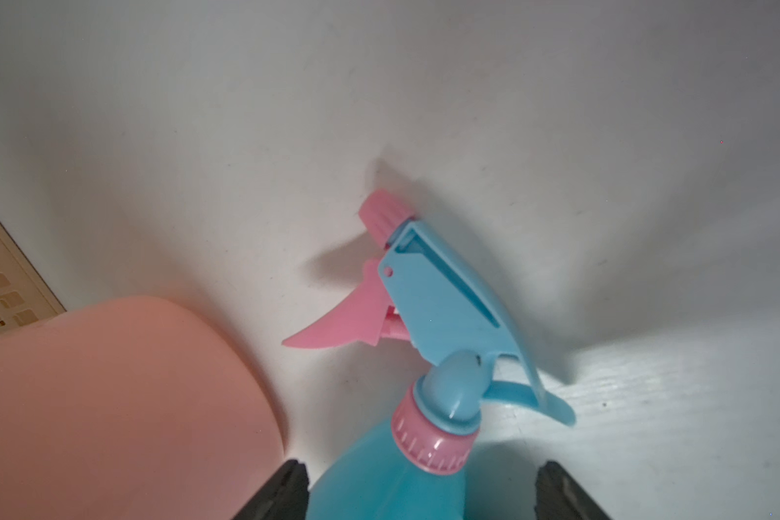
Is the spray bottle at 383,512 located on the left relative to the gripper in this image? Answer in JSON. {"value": true}
